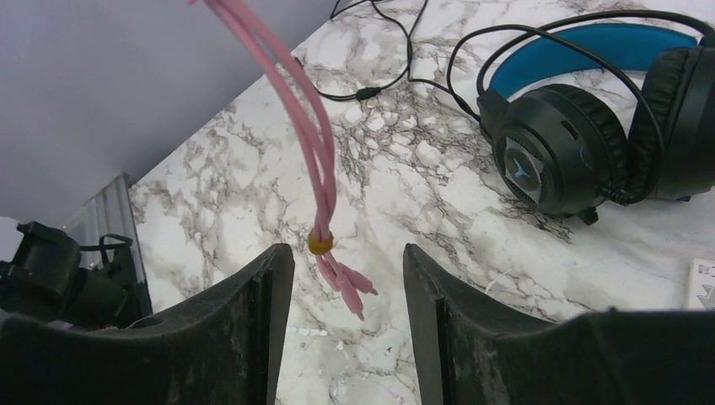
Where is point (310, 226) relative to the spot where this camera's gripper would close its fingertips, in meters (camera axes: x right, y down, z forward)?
(-0.050, 0.006, 0.264)

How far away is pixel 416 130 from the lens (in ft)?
1.384

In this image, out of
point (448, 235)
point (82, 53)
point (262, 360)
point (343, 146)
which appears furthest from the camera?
point (82, 53)

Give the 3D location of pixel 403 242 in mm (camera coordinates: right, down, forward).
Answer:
(42, 36, 352)

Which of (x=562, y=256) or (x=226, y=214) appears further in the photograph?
(x=226, y=214)

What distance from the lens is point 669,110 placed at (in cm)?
21.7

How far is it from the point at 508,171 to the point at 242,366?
26.7 cm

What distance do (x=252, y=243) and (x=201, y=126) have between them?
14.29 inches

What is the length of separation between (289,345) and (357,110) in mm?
299

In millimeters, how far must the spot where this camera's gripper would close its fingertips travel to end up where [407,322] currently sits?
186

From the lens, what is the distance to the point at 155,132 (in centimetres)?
65.4

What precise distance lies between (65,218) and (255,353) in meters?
0.756

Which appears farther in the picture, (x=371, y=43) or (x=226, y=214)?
(x=371, y=43)

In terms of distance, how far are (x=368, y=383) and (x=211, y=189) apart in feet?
1.189

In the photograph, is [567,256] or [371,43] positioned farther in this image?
[371,43]

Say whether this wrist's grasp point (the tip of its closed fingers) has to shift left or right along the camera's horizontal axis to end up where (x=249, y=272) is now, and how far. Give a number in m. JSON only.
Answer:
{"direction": "left", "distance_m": 0.028}

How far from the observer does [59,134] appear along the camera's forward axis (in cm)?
58.1

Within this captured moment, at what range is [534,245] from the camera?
0.300 metres

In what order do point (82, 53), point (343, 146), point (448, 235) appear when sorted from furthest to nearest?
1. point (82, 53)
2. point (343, 146)
3. point (448, 235)

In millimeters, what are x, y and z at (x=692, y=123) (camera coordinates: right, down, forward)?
(195, -47, 211)

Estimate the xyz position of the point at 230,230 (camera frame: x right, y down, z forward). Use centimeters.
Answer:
(-16.4, 3.3, 46.4)

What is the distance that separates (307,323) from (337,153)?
8.22 inches

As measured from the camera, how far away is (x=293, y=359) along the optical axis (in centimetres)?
33.5

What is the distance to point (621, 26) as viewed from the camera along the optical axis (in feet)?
1.063

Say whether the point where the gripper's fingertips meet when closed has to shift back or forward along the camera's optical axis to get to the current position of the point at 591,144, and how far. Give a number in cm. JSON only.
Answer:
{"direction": "forward", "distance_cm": 8.3}

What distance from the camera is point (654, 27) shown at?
0.310 metres

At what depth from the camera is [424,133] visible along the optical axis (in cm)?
41.4
